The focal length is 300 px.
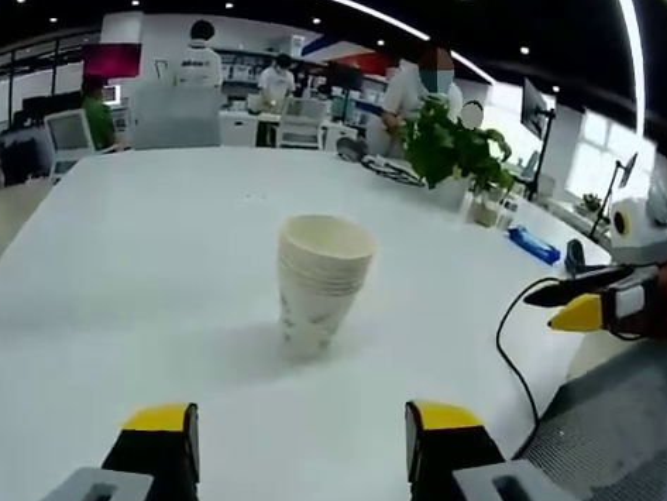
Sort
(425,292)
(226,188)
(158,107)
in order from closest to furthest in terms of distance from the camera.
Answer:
(425,292) → (226,188) → (158,107)

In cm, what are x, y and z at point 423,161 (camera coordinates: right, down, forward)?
(27.6, -26.8, 84.6)

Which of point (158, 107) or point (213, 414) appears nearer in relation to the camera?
point (213, 414)

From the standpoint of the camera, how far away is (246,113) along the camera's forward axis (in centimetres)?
293.4

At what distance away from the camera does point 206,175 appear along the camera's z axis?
2.280 feet

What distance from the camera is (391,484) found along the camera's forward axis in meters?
0.166

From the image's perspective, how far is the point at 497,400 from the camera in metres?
0.254

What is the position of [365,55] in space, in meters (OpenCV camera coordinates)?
(0.787, -4.073, 5.268)

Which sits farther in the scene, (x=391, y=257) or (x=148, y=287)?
(x=391, y=257)

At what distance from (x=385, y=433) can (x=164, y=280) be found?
291 millimetres

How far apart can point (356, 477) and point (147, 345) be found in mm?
214

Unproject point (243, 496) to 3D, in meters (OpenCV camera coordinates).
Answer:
(-0.054, 0.161, 0.140)

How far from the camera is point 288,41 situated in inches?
181.29

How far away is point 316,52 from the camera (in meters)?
4.980

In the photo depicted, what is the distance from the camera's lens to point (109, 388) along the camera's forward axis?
0.173m

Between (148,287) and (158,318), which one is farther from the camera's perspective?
(148,287)

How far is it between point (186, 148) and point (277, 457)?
3.568 feet

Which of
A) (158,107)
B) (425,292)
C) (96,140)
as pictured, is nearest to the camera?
(425,292)

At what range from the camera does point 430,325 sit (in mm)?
348

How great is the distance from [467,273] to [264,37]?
5.693m

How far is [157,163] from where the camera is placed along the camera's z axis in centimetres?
75.9

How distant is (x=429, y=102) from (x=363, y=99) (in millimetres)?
5030

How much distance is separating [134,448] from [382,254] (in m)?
0.454
